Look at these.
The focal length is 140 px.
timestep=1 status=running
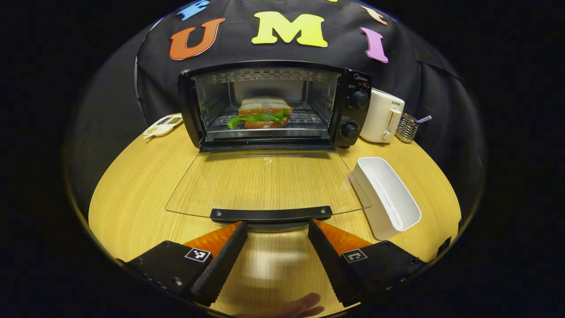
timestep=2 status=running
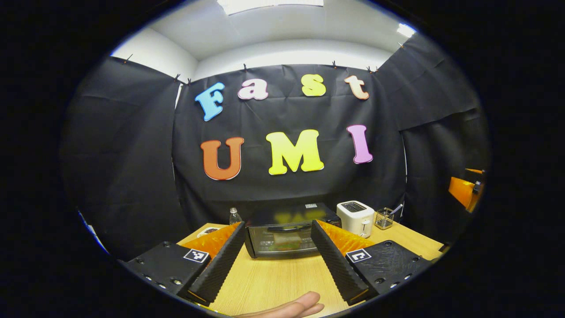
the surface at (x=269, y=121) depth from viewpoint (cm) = 86
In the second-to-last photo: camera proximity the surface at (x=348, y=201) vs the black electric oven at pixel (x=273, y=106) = surface at (x=348, y=201)
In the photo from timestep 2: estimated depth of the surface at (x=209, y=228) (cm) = 65
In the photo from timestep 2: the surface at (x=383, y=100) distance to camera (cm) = 82
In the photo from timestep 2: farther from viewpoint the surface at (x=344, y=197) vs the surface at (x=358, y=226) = surface at (x=344, y=197)
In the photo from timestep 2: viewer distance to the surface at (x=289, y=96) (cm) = 87
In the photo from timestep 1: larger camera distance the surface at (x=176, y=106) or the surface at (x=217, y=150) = surface at (x=176, y=106)
